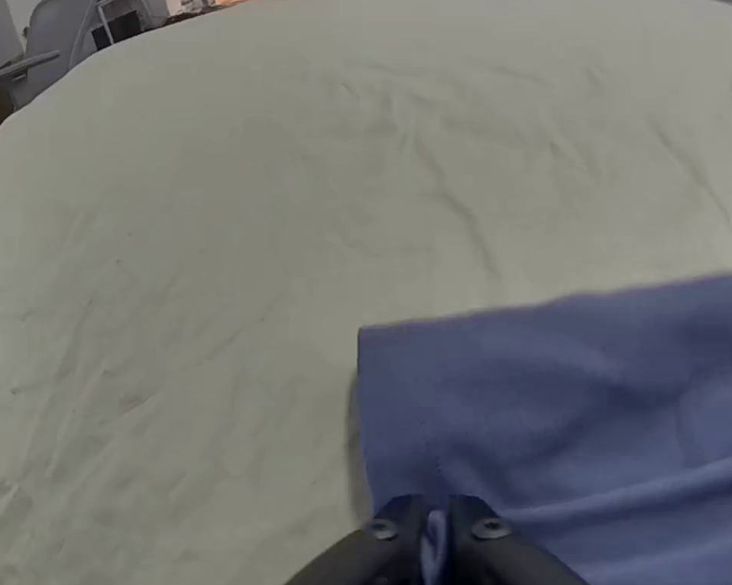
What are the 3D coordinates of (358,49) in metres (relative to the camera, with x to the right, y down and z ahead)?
(-0.016, -0.273, 0.441)

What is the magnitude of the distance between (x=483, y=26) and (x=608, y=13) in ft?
0.845

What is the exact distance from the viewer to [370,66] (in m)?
0.391

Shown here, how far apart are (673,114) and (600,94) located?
64 millimetres

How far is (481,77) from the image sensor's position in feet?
1.119

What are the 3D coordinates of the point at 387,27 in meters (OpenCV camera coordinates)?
(0.016, -0.345, 0.499)

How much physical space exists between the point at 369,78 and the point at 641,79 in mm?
261

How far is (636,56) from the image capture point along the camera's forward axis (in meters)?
0.371

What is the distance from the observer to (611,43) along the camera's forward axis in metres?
0.401

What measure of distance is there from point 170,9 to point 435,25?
258.55 inches

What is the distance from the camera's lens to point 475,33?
17.32 inches

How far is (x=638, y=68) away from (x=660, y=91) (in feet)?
0.204

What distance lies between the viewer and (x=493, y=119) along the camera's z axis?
28.6 cm

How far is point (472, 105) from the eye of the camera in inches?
12.02

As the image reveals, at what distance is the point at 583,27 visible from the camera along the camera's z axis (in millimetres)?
453

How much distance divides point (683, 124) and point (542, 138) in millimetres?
134

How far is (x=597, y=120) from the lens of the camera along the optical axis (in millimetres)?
275

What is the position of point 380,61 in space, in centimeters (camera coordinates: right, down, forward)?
(0.8, -23.1, 39.7)
